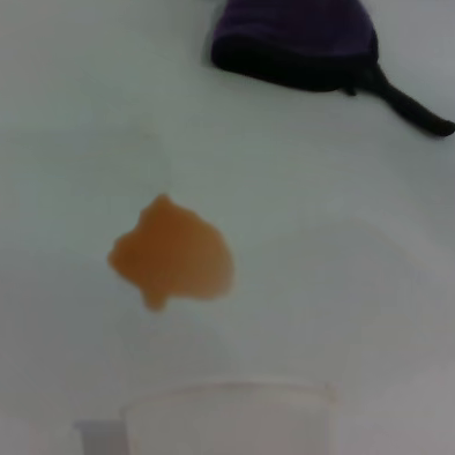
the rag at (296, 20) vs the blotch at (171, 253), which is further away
The rag.
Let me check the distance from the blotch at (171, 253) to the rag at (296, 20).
16.1 cm.
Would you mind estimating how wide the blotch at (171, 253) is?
4.6 cm.
